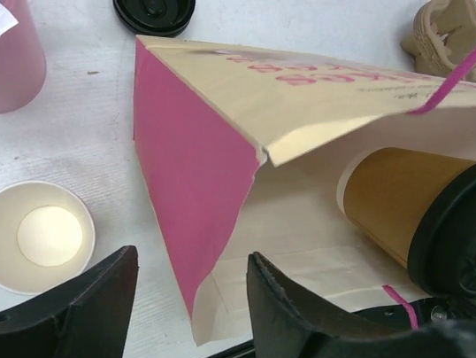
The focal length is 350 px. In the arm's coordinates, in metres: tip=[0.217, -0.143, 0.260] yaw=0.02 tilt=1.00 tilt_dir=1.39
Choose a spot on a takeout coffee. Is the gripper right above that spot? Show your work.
Takeout coffee: at (419, 203)
Spot straight below the gripper: (131, 249)
Error right in the image: about 0.135 m
Error up in the image: about 0.030 m
Image right, in the arm's axes = (cos(yaw), sin(yaw)) = (cos(0.02), sin(0.02)) = (1.000, 0.020)
Image up, in the arm's axes = (-sin(yaw), cos(yaw)) = (-0.020, 1.000)
Move = error right * image right + error up * image up = 0.135 * (1.000, 0.020) + 0.030 * (-0.020, 1.000) = (0.134, 0.033) m
New position = tip + move = (0.217, -0.143) + (0.134, 0.033) = (0.351, -0.110) m
Distance to move = sqrt(0.134^2 + 0.033^2) = 0.138 m
Lined up (within 0.02 m)? 0.138 >= 0.02, so no
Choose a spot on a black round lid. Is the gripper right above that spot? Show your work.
Black round lid: at (160, 18)
Spot straight below the gripper: (131, 249)
Error right in the image: about 0.020 m
Error up in the image: about 0.259 m
Image right, in the arm's axes = (cos(yaw), sin(yaw)) = (cos(0.02), sin(0.02)) = (1.000, 0.020)
Image up, in the arm's axes = (-sin(yaw), cos(yaw)) = (-0.020, 1.000)
Move = error right * image right + error up * image up = 0.020 * (1.000, 0.020) + 0.259 * (-0.020, 1.000) = (0.015, 0.259) m
New position = tip + move = (0.217, -0.143) + (0.015, 0.259) = (0.232, 0.116) m
Distance to move = sqrt(0.015^2 + 0.259^2) = 0.259 m
Lined up (within 0.02 m)? 0.259 >= 0.02, so no
